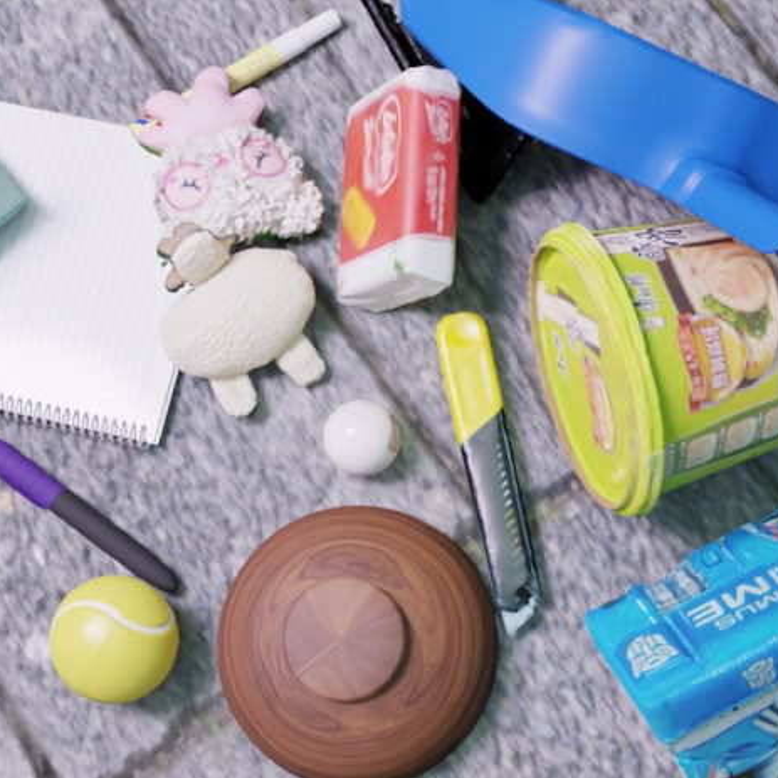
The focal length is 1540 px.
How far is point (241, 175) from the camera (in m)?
0.815
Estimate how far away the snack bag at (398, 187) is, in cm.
81.2
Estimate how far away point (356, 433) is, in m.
0.787
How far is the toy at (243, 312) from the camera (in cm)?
81.9
